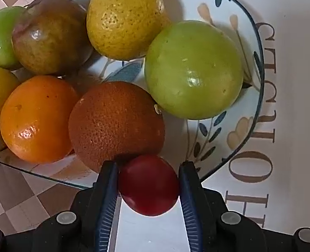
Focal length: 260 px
Point (62, 109) — depth?
[A] 6.0 inches [B] 2.2 inches [C] 10.0 inches [D] 3.6 inches
Answer: [A]
The small red tomato at pixel (149, 187) — depth?
[A] 8.8 inches [B] 4.2 inches
Answer: [B]
Between the dark orange at pixel (116, 123) and the patterned plate at pixel (254, 52), how far is it?
[A] 15.2 inches [B] 3.5 inches [C] 9.3 inches [D] 5.7 inches
Answer: [B]
Guess how far the patterned plate at pixel (254, 52) is from the lens.
[A] 5.4 inches [B] 2.6 inches
Answer: [A]
The dark orange at pixel (116, 123) — depth?
[A] 5.0 inches [B] 8.9 inches
Answer: [A]
Is point (105, 87) or point (141, 213) the nearer one?
[A] point (141, 213) [B] point (105, 87)
Answer: [A]
